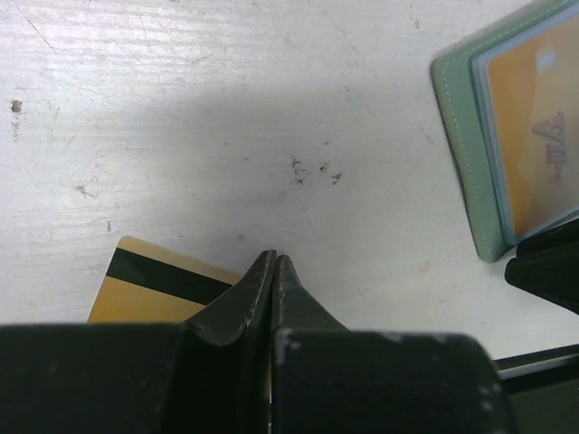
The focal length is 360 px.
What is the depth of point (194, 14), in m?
0.116
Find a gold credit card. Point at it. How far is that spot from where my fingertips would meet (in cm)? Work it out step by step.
Where the fingertips would meet: at (275, 262), depth ~ 14.9 cm
Gold credit card: at (529, 74), depth ~ 14.2 cm
Forward = object depth - fingertip depth = 14.2 - 14.9 = -0.7 cm
Right of the fingertips ~ 10.3 cm
Down from the fingertips ~ -7.6 cm
Straight-line distance = sqrt(forward**2 + right**2 + down**2) = sqrt((-0.7)**2 + 10.3**2 + (-7.6)**2) = 12.8 cm
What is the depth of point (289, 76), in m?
0.130
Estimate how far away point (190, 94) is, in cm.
12.4
